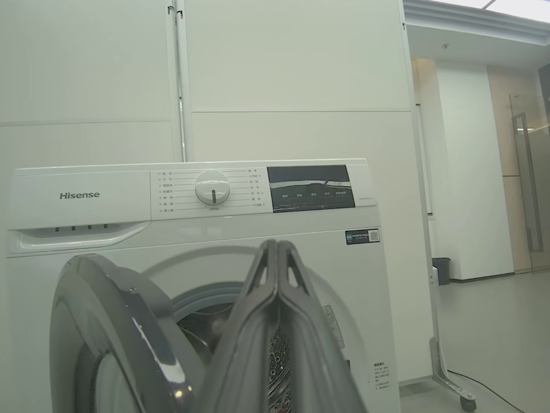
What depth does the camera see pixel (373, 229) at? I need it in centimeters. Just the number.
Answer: 48.0
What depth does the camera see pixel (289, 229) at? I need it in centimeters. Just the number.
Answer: 44.6
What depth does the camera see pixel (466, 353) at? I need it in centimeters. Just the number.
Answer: 149.2
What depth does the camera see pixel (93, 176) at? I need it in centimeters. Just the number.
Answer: 38.7
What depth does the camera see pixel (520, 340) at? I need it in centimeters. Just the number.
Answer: 158.9
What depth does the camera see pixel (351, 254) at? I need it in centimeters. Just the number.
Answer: 46.8
